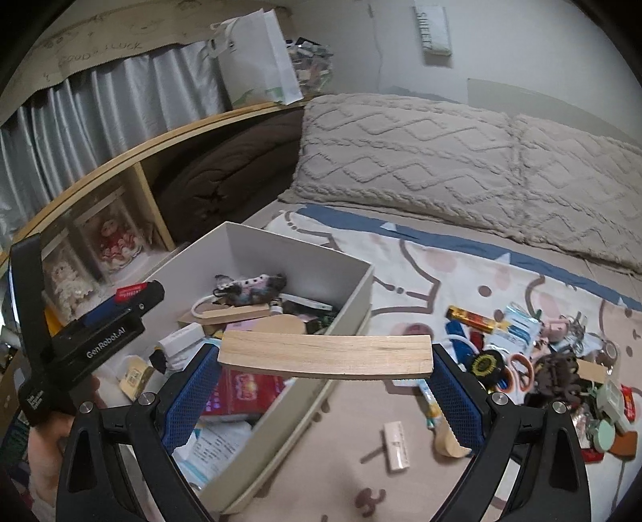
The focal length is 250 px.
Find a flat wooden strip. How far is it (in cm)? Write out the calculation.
Location: (325, 355)
Endpoints: (324, 379), (325, 335)
Span in pixels = √((325 - 324)² + (379 - 335)²) = 44 px
Real span ≈ 1.9 cm
Distance = focal length · real span / span in pixels = 250 · 1.9 / 44 = 10.8 cm
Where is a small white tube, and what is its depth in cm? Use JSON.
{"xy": [395, 444], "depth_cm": 19.8}
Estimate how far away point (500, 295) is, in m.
0.32
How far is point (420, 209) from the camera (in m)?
0.56
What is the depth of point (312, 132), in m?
0.65
